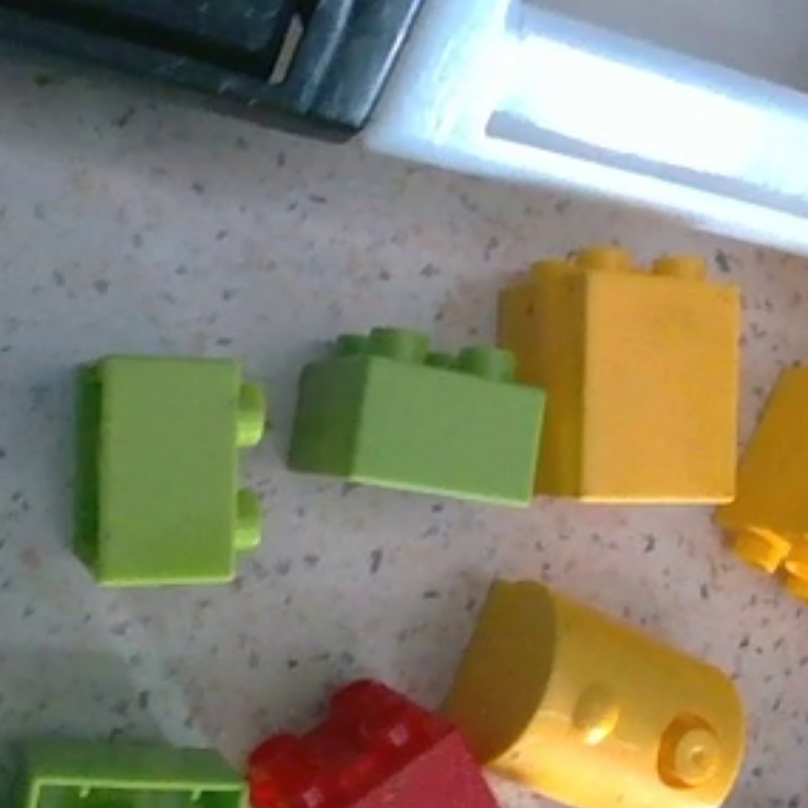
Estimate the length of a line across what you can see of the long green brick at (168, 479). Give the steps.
True size ≈ 3.1 cm
Opposite edges: (166, 581), (172, 357)
Apparent size = sqrt((172 - 166)^2 + (581 - 357)^2) = 224 px
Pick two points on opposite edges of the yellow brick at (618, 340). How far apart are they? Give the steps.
True size ≈ 4.3 cm
Opposite edges: (614, 501), (621, 252)
Apparent size = sqrt((621 - 614)^2 + (501 - 252)^2) = 249 px
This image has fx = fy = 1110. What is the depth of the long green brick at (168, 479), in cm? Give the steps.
Depth = focal length * true size / apparent size = 1110 * 3.1 / 224 = 15.4 cm
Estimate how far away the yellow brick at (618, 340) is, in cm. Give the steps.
Depth = focal length * true size / apparent size = 1110 * 4.3 / 249 = 19.2 cm
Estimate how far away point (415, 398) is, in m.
0.17
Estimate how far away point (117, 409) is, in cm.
15.1
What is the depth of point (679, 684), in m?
0.19
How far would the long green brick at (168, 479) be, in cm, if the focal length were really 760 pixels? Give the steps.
Depth = focal length * true size / apparent size = 760 * 3.1 / 224 = 10.5 cm
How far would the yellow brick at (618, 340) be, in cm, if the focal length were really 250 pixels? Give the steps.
Depth = focal length * true size / apparent size = 250 * 4.3 / 249 = 4.3 cm
